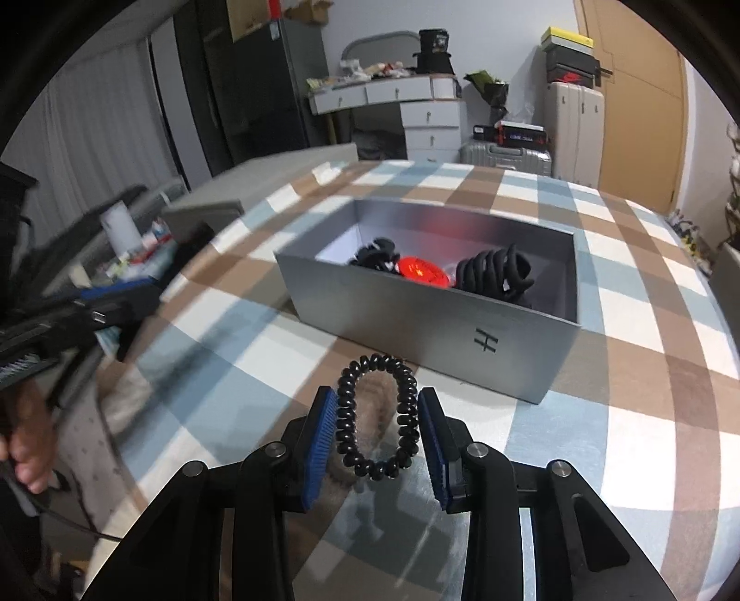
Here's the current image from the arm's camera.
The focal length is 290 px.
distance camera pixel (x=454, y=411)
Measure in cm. 14.8
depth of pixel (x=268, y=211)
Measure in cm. 41.4
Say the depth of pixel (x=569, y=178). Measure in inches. 45.0
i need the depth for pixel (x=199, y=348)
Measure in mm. 213
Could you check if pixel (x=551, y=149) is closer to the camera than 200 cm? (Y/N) Y
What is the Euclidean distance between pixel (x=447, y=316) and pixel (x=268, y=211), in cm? 39.3
